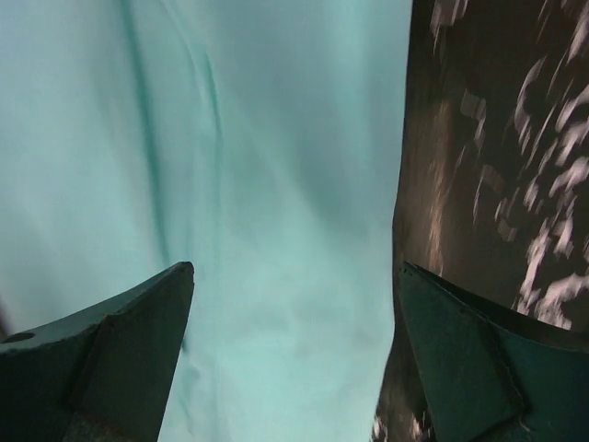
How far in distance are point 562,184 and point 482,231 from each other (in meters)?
0.049

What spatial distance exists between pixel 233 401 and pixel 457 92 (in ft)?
0.756

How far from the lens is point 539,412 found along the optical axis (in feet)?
0.209

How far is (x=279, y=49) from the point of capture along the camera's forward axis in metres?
0.162

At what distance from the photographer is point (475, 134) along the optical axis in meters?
0.186

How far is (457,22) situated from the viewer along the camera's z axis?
0.166m

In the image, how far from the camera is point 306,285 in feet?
0.687

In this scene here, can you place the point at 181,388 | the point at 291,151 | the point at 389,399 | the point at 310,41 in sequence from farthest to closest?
the point at 389,399
the point at 181,388
the point at 291,151
the point at 310,41

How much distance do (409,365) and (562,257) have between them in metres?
0.118

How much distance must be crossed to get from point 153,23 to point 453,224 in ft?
0.599

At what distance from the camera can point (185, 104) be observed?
169 mm

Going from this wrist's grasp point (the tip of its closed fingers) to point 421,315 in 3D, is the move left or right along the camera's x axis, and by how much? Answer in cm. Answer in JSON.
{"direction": "right", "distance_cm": 4.4}

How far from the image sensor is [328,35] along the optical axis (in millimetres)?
162

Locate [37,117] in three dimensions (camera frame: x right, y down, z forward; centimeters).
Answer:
(-12.5, -5.2, 17.1)

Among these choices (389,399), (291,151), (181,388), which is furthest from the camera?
(389,399)

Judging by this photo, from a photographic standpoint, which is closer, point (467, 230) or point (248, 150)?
point (248, 150)

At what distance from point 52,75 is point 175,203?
3.09 inches

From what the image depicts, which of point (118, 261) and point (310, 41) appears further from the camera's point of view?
point (118, 261)

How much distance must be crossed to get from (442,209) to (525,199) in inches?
1.88

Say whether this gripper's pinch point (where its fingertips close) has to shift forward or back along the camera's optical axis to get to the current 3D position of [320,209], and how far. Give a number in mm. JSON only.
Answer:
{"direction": "forward", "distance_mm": 47}

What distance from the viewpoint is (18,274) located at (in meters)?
0.200

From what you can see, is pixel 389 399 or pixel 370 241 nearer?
pixel 370 241

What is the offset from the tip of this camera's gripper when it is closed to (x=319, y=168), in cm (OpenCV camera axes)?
(1.3, -4.9, 4.0)

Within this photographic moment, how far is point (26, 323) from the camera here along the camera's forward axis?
211 millimetres

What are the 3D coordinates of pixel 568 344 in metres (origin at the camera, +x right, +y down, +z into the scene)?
(0.050, 0.022, 0.066)

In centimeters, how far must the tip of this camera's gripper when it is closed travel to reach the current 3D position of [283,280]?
5.9

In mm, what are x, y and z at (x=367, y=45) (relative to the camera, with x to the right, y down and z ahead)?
(32, -83, 166)
